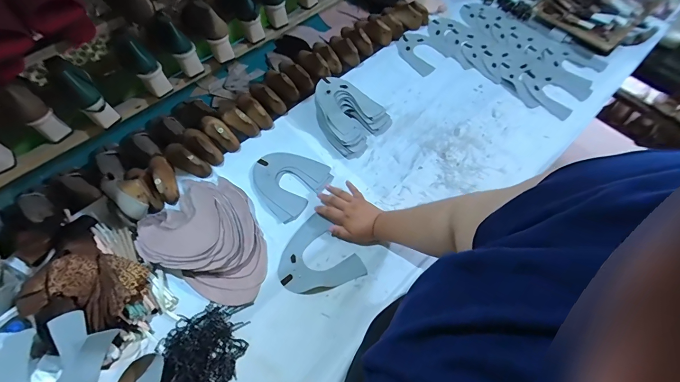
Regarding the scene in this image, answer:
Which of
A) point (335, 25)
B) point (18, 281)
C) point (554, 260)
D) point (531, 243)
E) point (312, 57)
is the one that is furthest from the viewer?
point (335, 25)

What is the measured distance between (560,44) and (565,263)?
1.07m

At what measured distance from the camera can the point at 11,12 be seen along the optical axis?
0.53 m

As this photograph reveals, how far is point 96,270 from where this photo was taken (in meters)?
0.62

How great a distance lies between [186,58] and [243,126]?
206 millimetres

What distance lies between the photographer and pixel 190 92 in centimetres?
110.8

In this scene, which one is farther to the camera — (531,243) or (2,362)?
(2,362)

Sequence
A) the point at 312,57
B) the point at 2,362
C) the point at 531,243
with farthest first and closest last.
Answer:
1. the point at 312,57
2. the point at 2,362
3. the point at 531,243

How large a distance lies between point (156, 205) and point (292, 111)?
412 millimetres

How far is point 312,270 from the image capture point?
692 mm

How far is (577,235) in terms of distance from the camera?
228 millimetres

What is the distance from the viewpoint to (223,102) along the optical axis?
3.492 feet

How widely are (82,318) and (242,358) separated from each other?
0.977 ft

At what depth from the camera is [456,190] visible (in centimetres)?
78.8

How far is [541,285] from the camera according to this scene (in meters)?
0.22

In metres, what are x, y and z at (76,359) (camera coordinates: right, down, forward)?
(-0.467, 0.297, 0.576)

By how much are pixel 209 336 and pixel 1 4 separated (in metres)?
0.67

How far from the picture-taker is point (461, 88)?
3.046 feet

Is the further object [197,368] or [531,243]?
[197,368]

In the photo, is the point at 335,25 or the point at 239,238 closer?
the point at 239,238

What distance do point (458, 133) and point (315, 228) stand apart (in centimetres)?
44.8

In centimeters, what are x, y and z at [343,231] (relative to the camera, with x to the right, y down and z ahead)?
(0.7, 8.8, 70.3)

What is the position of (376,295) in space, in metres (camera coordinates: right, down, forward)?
(0.076, 0.217, 0.672)
